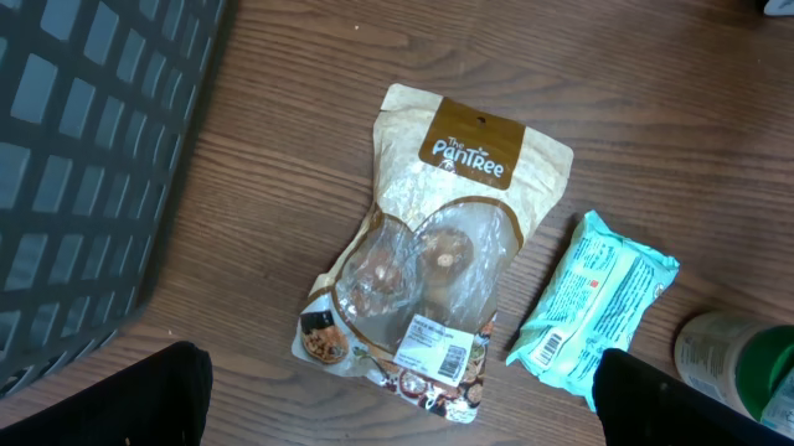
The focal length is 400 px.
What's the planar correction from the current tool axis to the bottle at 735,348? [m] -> Right 0.217 m / down 0.113 m
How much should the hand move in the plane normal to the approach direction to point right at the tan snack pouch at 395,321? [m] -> Left 0.002 m / down 0.114 m
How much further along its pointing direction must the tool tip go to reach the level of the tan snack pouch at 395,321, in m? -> Roughly 0.154 m
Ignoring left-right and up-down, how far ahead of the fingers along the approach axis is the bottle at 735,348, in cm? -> Roughly 12.5 cm
